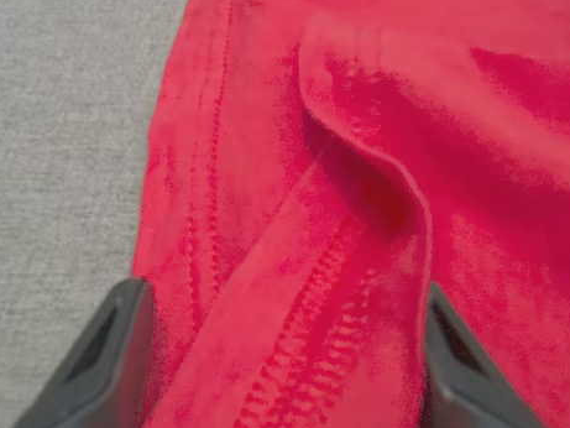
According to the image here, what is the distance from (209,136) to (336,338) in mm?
56

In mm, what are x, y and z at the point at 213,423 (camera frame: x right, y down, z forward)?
(-11, 32, 93)

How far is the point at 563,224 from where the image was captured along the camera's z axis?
0.108 metres

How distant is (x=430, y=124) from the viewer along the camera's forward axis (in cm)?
12.2

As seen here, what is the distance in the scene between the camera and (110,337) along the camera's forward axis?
0.290ft

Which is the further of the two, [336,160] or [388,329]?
[336,160]

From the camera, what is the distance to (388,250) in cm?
11.1

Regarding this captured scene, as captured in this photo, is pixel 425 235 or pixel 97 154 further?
pixel 97 154

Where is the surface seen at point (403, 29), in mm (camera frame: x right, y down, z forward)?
(30, -47, 154)

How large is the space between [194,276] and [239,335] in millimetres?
17

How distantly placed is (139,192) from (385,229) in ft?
0.186

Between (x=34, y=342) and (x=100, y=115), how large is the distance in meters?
0.065

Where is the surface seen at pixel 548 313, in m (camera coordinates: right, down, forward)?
(0.045, 0.017, 0.103)

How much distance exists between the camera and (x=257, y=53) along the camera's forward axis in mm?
149

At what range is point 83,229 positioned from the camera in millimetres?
130

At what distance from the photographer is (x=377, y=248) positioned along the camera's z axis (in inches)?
4.39

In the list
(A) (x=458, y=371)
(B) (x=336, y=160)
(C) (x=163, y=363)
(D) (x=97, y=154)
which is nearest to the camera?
(A) (x=458, y=371)

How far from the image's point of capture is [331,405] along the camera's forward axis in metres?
0.093

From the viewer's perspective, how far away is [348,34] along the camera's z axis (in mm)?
143

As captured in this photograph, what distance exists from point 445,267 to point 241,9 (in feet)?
0.303

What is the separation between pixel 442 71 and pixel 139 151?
0.238 feet

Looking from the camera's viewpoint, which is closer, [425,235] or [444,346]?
[444,346]

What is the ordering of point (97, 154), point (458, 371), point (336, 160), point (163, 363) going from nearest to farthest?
point (458, 371)
point (163, 363)
point (336, 160)
point (97, 154)
